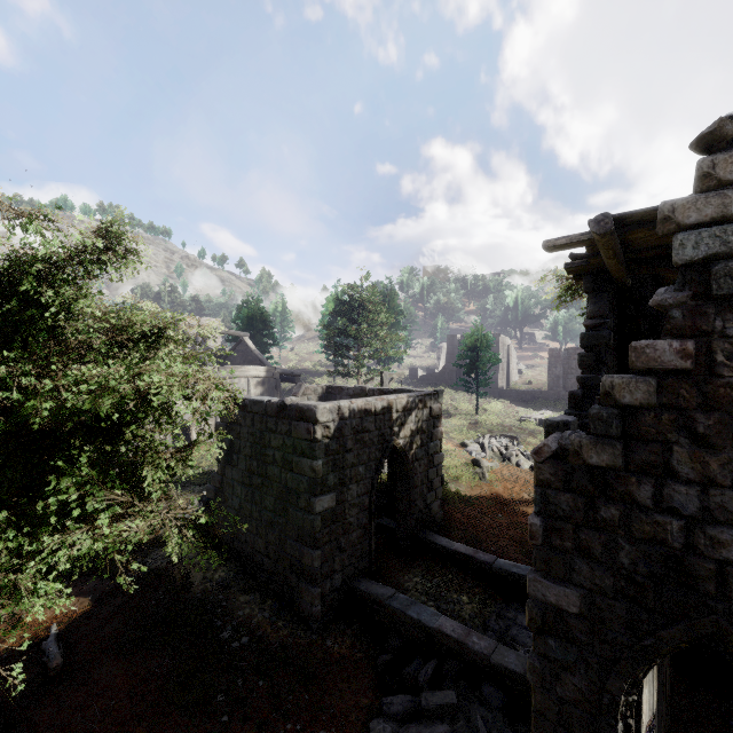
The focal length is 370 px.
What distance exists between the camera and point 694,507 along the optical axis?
4211 mm

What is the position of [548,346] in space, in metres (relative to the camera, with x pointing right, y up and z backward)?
(39.53, 4.36, -79.81)

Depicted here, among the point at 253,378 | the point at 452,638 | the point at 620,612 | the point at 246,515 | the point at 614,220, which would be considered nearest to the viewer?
the point at 620,612

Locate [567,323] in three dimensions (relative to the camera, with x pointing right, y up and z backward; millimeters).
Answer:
(33780, 7218, -61594)

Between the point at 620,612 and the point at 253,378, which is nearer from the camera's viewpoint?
the point at 620,612

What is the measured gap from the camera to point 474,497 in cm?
1543

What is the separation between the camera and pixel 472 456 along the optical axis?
20.3m

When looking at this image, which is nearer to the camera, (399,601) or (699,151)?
(699,151)

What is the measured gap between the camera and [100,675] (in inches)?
275

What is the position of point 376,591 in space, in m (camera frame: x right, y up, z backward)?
(0.23, -5.40, -8.79)

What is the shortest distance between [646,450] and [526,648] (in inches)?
225

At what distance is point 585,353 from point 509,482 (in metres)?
11.0

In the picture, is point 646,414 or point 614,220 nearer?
point 646,414

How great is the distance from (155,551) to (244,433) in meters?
4.97

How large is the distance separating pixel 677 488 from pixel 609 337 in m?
4.36

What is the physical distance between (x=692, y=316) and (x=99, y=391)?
680 centimetres

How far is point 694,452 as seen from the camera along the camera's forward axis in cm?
421

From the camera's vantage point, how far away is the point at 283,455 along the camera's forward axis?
362 inches

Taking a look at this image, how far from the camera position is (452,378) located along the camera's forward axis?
138 feet

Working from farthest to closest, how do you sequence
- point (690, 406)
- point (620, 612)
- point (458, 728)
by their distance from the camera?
1. point (458, 728)
2. point (620, 612)
3. point (690, 406)

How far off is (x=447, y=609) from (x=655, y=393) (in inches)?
298

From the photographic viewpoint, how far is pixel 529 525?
5324 mm

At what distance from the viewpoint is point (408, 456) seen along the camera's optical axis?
11.2m
